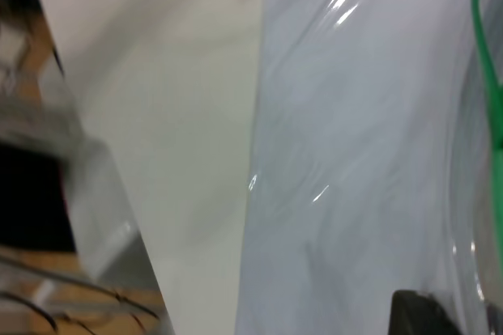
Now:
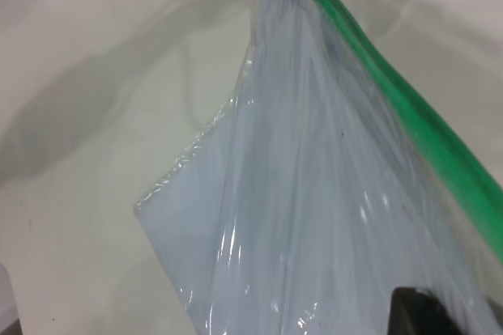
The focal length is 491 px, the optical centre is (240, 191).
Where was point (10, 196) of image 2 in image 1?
[102, 67]
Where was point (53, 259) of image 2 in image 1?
[147, 119]
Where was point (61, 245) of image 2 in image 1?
[153, 104]
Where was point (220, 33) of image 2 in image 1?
out of view
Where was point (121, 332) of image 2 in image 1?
[218, 178]
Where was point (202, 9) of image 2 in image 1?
out of view
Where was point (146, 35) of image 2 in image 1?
out of view
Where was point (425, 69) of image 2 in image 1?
out of view
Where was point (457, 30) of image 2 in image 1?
out of view
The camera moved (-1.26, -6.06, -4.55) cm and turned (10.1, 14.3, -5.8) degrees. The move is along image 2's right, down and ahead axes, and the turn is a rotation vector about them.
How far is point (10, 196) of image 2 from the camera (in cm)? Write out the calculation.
In image 1: (102, 67)
Lens distortion: small
Without the rotation = (102, 67) rotated by (-10.1, -14.3, 5.8) degrees = (-26, 128)
Parallax in y = 128 - 196 = -68 px
Pixels from centre = 128 - 191 = -63 px
Depth = (focal length * move down - pixels from centre * move ahead) / parallax = (491 * (-6.06) - (-63) * (-4.55)) / (-68) = (-2975.46 - 286.65) / (-68) = -3262.11 / (-68) = 48.0 cm
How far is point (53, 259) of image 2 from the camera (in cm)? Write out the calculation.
In image 1: (147, 119)
Lens distortion: small
Without the rotation = (147, 119) rotated by (-10.1, -14.3, 5.8) degrees = (17, 188)
Parallax in y = 188 - 259 = -71 px
Pixels from centre = 188 - 191 = -3 px
Depth = (focal length * move down - pixels from centre * move ahead) / parallax = (491 * (-6.06) - (-3) * (-4.55)) / (-71) = (-2975.46 - 13.65) / (-71) = -2989.11 / (-71) = 42.1 cm
